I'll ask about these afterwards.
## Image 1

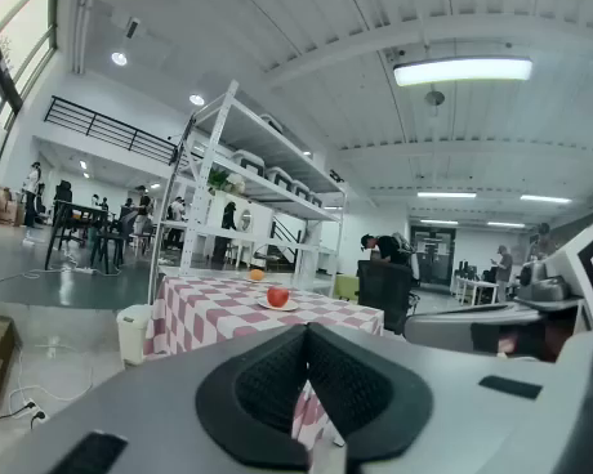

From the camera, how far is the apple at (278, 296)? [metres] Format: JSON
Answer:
{"answer_m": 0.66}
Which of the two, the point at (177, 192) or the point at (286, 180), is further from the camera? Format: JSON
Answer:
{"answer": "point at (177, 192)"}
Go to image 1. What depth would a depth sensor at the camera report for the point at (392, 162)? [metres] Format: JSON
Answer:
{"answer_m": 3.45}
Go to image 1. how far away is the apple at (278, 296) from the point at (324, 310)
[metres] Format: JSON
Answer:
{"answer_m": 0.20}
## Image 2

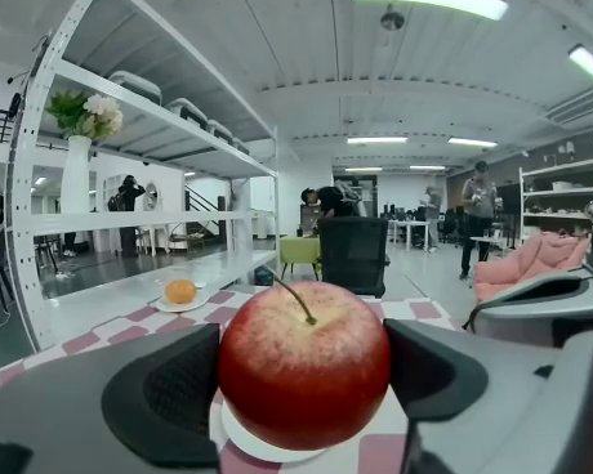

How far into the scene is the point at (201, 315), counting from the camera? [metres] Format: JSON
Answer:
{"answer_m": 0.43}
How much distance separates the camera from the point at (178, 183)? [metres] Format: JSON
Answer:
{"answer_m": 3.30}
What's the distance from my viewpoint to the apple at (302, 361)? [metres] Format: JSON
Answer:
{"answer_m": 0.07}
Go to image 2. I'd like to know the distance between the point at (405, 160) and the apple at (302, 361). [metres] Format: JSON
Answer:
{"answer_m": 6.39}
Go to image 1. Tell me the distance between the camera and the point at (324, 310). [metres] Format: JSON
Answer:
{"answer_m": 0.73}
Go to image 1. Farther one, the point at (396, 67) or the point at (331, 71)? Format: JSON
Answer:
{"answer": "point at (331, 71)"}
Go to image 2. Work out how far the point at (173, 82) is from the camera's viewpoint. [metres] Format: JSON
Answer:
{"answer_m": 0.88}
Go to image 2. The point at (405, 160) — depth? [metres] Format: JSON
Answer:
{"answer_m": 5.06}
